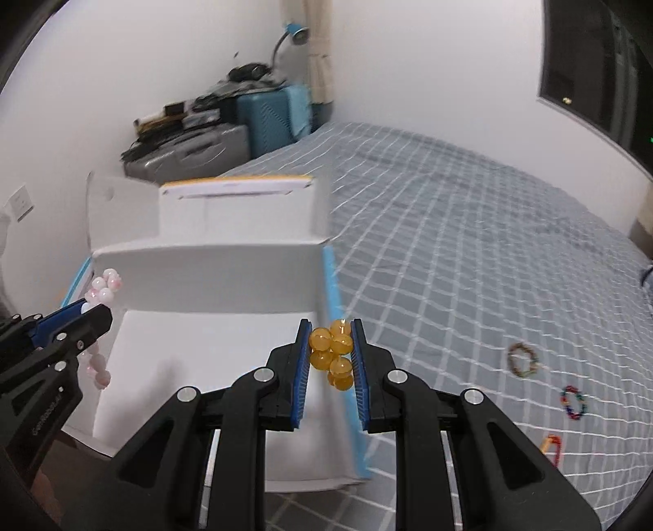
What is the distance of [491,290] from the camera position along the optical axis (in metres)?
0.404

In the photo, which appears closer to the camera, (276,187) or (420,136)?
(276,187)

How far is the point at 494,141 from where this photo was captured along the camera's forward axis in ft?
2.701

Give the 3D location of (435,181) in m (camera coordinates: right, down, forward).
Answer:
(0.341, -0.284, 0.763)

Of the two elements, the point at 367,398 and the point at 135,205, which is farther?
the point at 135,205

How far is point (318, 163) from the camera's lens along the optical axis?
2.614 ft

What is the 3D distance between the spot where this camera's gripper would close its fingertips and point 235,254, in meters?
0.184

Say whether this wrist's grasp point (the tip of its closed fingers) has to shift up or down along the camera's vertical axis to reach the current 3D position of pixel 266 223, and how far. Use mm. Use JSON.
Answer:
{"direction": "up", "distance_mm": 121}

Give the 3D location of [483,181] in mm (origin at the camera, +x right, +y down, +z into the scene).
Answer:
(552, -310, 768)

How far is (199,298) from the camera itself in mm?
306

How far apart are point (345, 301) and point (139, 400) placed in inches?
12.84

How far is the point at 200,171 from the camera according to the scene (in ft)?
2.292

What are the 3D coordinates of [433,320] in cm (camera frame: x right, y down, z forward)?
(14.7, 7.9, 34.4)

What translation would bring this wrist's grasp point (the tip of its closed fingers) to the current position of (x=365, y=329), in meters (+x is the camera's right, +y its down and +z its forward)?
(0.042, 0.048, 0.198)

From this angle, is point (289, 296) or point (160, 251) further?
point (289, 296)

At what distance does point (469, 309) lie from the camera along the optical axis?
36.3 centimetres

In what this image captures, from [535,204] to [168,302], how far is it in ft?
3.541

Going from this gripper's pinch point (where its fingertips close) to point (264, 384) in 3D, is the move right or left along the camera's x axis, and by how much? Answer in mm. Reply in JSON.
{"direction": "left", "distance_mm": 22}

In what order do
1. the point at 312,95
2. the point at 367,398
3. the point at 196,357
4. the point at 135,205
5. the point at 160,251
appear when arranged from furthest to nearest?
the point at 312,95
the point at 135,205
the point at 196,357
the point at 160,251
the point at 367,398

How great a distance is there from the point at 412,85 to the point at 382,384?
1.190 meters

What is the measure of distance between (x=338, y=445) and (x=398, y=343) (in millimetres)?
153

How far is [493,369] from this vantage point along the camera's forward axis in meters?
0.278

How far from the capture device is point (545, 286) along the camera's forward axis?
0.422m

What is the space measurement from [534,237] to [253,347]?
0.788 m

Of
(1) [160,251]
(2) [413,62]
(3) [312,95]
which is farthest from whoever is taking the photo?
(3) [312,95]

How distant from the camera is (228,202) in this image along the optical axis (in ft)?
1.510

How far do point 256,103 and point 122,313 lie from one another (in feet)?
2.744
